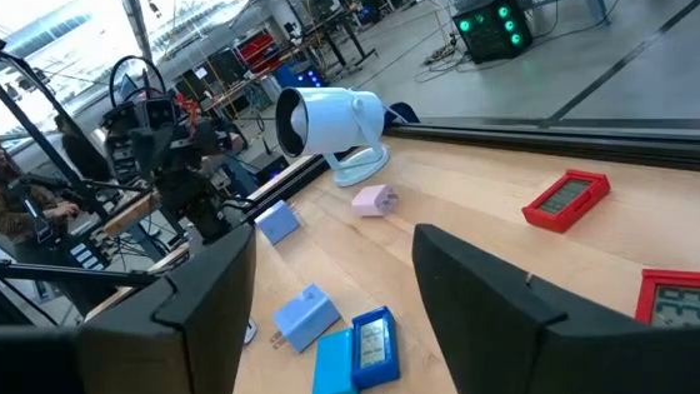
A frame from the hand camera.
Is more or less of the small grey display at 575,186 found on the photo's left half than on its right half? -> less
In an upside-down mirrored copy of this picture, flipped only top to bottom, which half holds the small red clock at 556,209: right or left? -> right
